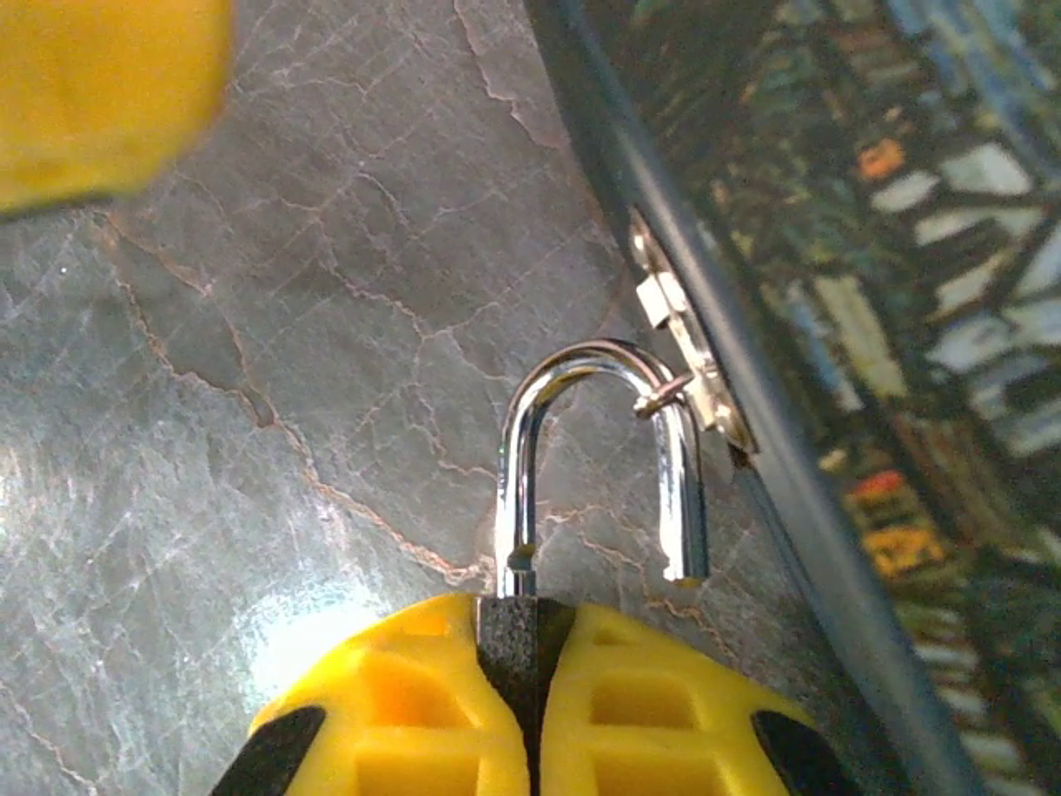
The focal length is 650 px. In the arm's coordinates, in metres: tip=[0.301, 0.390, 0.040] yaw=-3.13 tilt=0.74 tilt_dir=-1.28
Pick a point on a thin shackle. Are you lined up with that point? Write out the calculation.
Thin shackle: at (614, 357)
Going straight down, the gripper lands at: (567, 623)
Offset right in the image ≈ 0.014 m
Offset up in the image ≈ 0.034 m
Image right, in the arm's axes = (cos(yaw), sin(yaw)) = (cos(-3.13), sin(-3.13)) = (-1.000, -0.012)
Image up, in the arm's axes = (-sin(yaw), cos(yaw)) = (0.012, -1.000)
Move = offset right × image right + offset up × image up = 0.014 × (-1.000, -0.012) + 0.034 × (0.012, -1.000) = (-0.014, -0.034) m
Target = tip + move = (0.301, 0.390) + (-0.014, -0.034) = (0.287, 0.356) m
Distance to move = √((-0.014)² + (-0.034)²) = 0.037 m
Lined up (within 0.02 m)? 0.037 ≥ 0.02, so no
